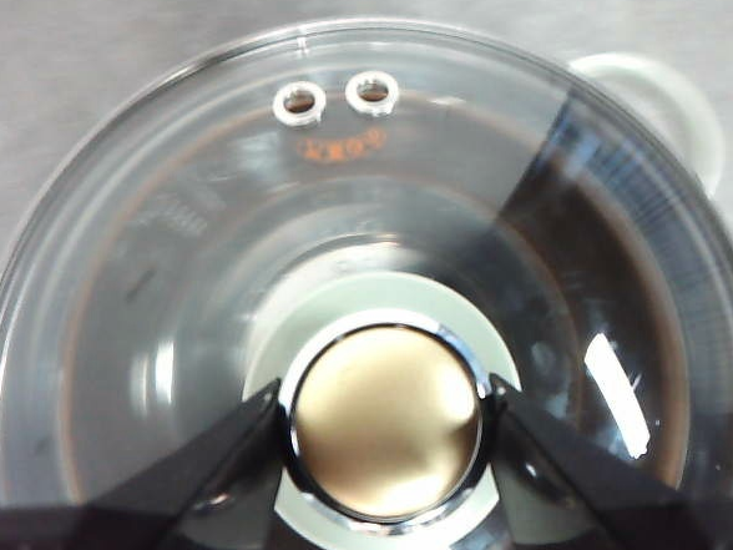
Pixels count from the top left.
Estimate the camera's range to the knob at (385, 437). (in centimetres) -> 11.3 cm
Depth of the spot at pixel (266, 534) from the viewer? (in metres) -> 0.119 m
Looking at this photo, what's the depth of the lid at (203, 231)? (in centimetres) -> 17.7 cm
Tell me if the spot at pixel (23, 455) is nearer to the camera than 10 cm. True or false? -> False
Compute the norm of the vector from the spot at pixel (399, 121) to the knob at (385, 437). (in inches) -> 4.0 in
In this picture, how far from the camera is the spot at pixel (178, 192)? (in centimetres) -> 17.2 cm
